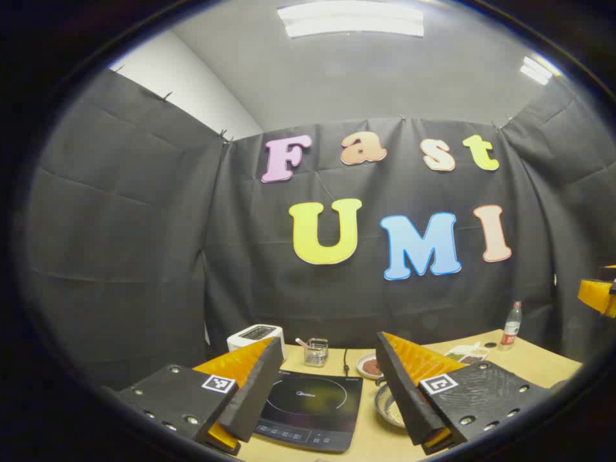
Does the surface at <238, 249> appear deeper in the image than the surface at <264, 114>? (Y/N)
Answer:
N
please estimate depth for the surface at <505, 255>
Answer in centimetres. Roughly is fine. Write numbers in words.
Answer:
sixty-six centimetres
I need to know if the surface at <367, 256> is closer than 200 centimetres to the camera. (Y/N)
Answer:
Y
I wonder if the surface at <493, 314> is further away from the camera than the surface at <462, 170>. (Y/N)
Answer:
N
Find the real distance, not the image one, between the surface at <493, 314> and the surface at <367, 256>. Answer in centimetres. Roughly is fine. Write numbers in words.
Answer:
seventy-seven centimetres
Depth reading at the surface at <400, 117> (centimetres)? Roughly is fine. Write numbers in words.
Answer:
one hundred one centimetres
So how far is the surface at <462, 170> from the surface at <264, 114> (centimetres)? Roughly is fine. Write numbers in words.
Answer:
two hundred sixty-three centimetres
